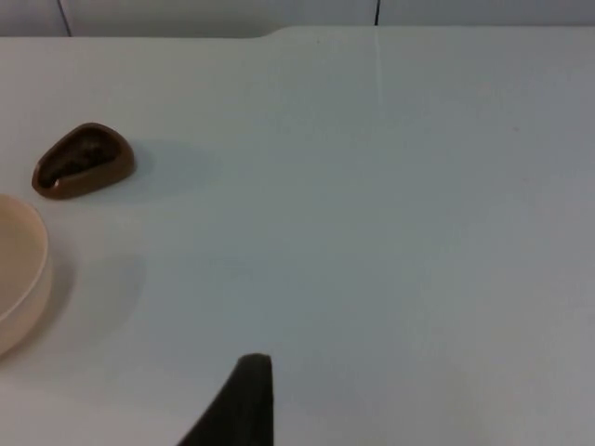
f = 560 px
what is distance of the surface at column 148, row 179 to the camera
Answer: 54.7 cm
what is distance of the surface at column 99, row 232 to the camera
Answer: 50.3 cm
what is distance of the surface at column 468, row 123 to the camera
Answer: 59.8 cm
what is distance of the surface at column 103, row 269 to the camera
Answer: 47.6 cm
